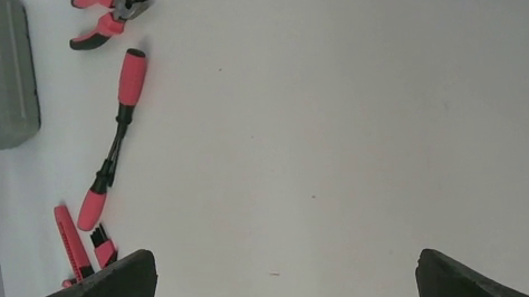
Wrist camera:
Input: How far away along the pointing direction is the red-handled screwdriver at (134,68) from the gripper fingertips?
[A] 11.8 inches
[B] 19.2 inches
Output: [A]
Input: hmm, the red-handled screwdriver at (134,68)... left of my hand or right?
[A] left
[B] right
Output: [A]
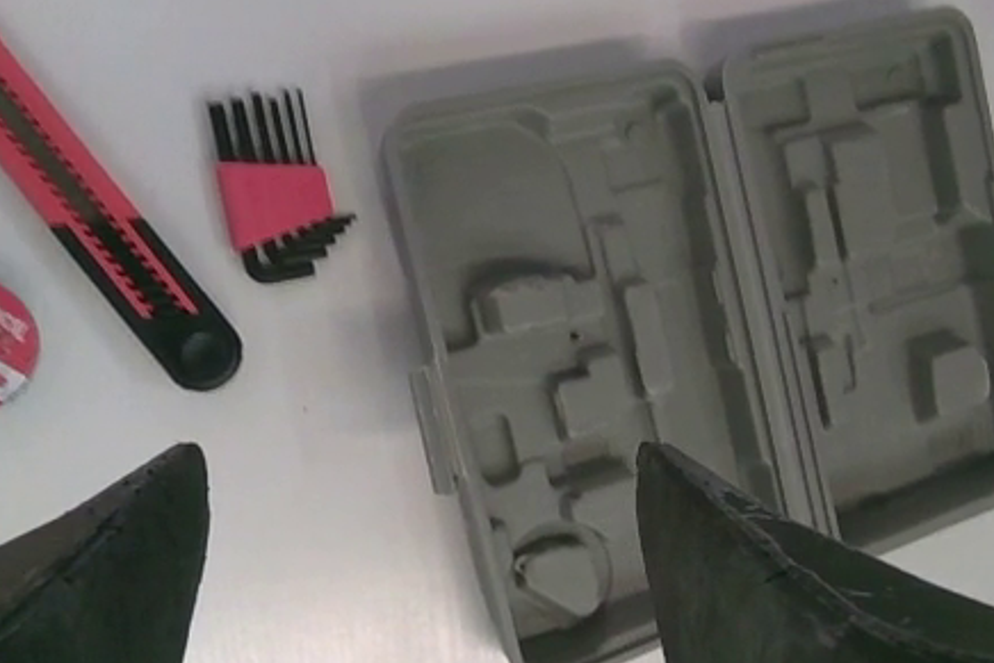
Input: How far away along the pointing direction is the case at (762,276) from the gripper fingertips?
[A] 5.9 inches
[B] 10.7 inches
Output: [A]
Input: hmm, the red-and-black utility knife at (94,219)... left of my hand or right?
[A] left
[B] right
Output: [A]
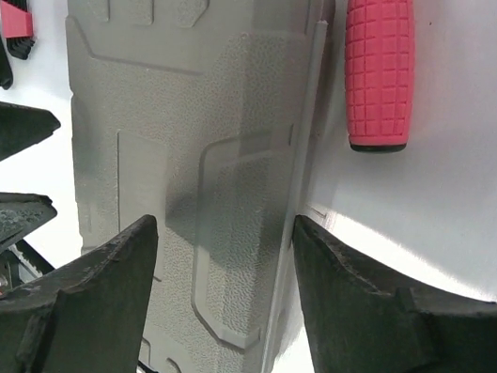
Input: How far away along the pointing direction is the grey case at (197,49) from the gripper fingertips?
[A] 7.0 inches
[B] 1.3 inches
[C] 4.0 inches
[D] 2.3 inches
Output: [B]
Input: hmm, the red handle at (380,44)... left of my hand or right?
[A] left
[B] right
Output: [B]
